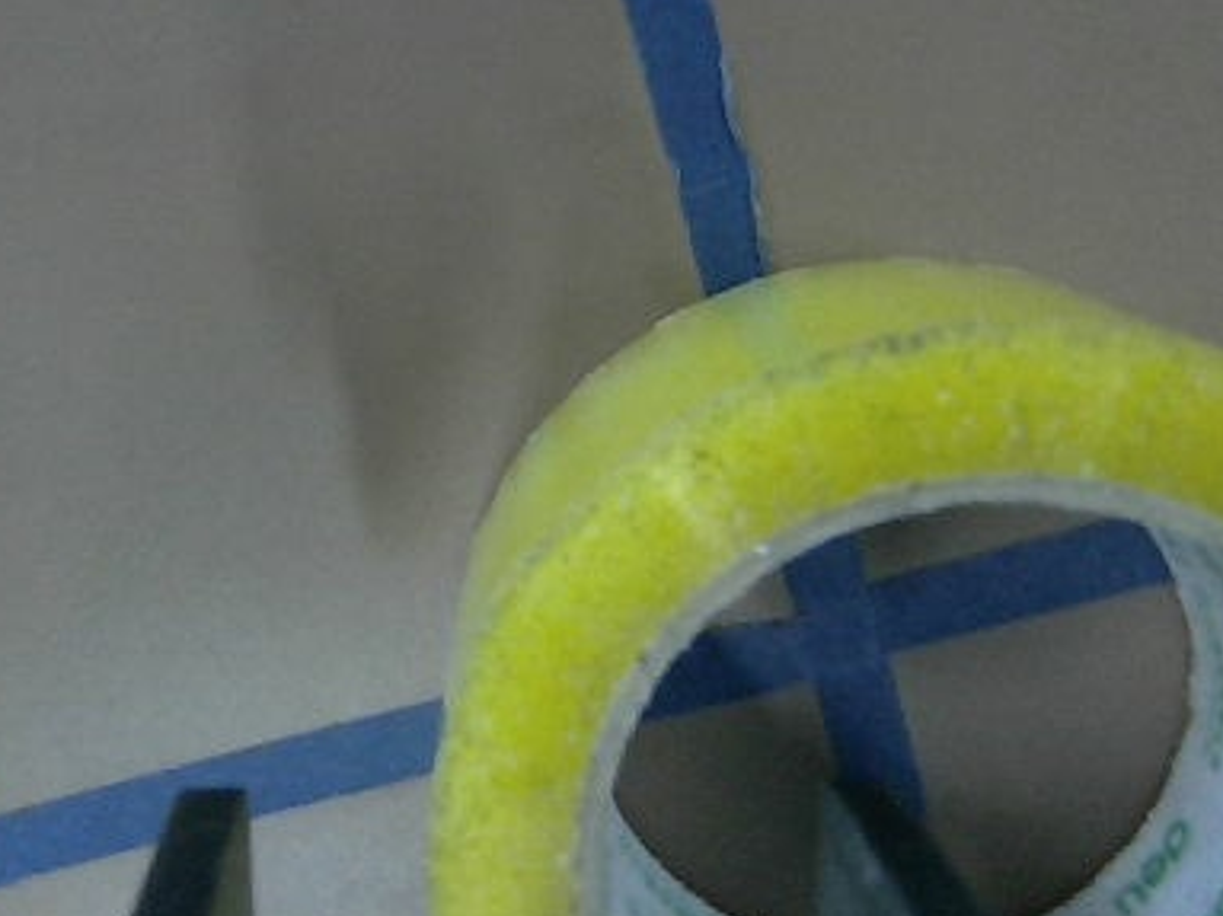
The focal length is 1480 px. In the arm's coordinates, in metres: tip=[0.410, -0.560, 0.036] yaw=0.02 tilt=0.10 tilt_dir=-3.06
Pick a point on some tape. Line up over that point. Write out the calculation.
Tape: at (815, 403)
Where the gripper would land: (534, 866)
Offset right in the image ≈ 0.027 m
Offset up in the image ≈ 0.052 m
Image right, in the arm's axes = (cos(yaw), sin(yaw)) = (cos(0.02), sin(0.02)) = (1.000, 0.020)
Image up, in the arm's axes = (-sin(yaw), cos(yaw)) = (-0.020, 1.000)
Move = offset right * image right + offset up * image up = 0.027 * (1.000, 0.020) + 0.052 * (-0.020, 1.000) = (0.026, 0.053) m
New position = tip + move = (0.410, -0.560) + (0.026, 0.053) = (0.436, -0.507) m
Distance to move = sqrt(0.026^2 + 0.053^2) = 0.059 m
Lined up before the move (within 0.02 m)? 0.059 >= 0.02, so no
